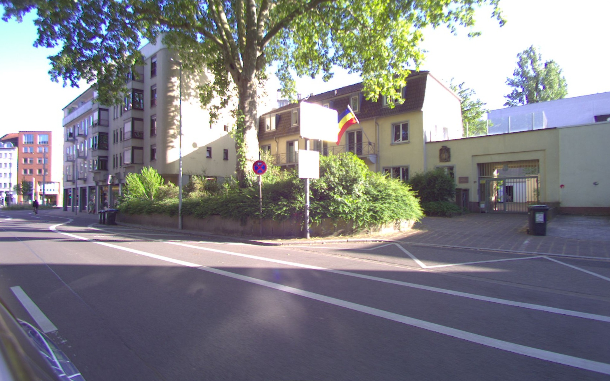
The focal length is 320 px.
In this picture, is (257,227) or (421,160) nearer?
(257,227)

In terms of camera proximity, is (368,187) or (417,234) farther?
(368,187)

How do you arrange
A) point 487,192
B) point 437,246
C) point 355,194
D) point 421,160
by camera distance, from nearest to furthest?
point 437,246, point 355,194, point 487,192, point 421,160

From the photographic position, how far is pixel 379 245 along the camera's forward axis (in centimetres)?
1153

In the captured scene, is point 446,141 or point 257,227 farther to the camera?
point 446,141

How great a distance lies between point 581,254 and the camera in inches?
334

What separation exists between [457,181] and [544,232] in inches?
429

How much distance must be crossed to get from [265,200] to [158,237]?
7385mm

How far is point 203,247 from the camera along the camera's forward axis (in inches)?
491

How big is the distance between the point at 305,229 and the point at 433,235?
5168 millimetres

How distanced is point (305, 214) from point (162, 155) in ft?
63.6

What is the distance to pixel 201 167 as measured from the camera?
2923 cm

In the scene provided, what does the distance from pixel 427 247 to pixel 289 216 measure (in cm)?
512

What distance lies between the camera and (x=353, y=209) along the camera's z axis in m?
12.5

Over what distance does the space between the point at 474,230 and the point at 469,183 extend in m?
8.68

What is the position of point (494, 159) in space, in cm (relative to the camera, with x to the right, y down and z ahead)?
(1240, -188, 2023)

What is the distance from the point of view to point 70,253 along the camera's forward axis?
1096 centimetres

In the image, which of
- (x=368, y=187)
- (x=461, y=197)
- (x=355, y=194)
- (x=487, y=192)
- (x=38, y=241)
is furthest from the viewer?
(x=487, y=192)

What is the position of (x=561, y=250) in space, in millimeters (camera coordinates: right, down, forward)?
(7365, 1693, 8943)

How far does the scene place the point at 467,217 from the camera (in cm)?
1941

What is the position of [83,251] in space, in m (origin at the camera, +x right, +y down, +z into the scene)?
(-7.84, 2.18, 11.47)

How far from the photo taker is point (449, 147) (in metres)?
22.0

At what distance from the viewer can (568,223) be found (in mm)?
14273
